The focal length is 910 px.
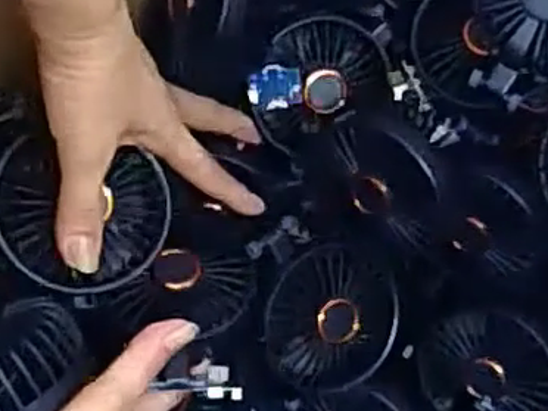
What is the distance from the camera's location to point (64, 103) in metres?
0.42

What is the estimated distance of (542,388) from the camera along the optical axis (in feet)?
1.76

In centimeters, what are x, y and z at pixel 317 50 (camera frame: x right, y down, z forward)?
(2.7, -9.5, 56.2)

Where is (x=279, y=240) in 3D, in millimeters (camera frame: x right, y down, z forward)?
(3, 20, 525)

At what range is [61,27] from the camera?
40.8 cm

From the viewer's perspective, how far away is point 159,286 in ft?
1.64

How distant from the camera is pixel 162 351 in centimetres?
44.9

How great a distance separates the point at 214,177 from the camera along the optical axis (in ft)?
1.69

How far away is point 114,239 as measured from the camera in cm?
47.7

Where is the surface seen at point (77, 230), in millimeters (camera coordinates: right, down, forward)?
(-92, 12, 439)

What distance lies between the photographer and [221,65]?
55.2 centimetres

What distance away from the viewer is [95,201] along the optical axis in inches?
17.27

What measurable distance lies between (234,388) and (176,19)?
21.2cm

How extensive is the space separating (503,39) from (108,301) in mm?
252
